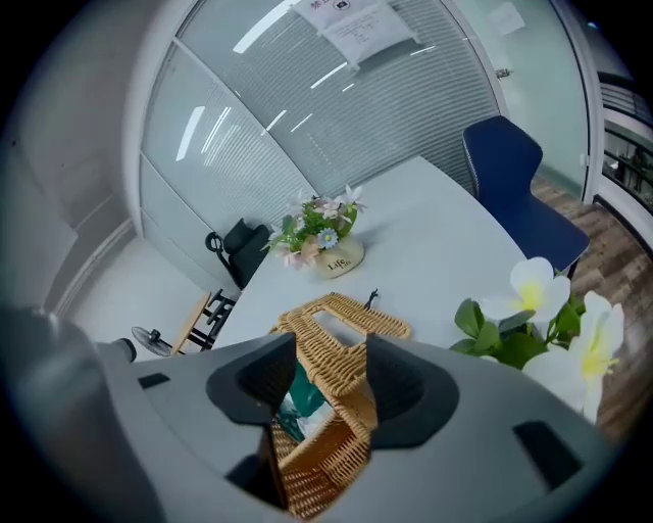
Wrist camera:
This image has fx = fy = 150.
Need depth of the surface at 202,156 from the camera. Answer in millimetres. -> The depth is 770 mm.
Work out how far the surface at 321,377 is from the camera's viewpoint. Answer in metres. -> It's 0.132 m away.
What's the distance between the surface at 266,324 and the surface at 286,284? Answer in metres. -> Looks like 0.149 m.
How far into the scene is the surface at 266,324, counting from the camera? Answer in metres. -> It's about 0.421 m away.
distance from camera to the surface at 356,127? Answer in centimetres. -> Somewhere near 58.5 cm.
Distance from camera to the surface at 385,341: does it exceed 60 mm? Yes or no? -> Yes
